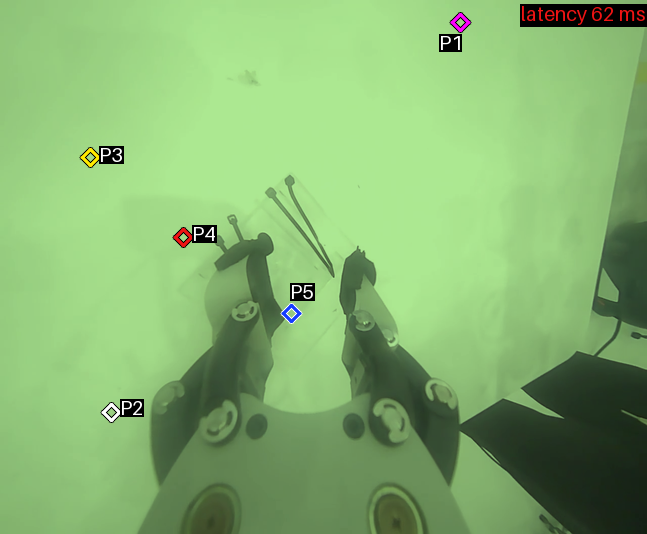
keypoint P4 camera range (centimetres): 15.7
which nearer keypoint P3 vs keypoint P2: keypoint P3
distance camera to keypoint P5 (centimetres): 19.6
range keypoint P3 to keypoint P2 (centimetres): 17.4
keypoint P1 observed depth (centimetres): 19.3
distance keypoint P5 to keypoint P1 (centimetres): 29.0
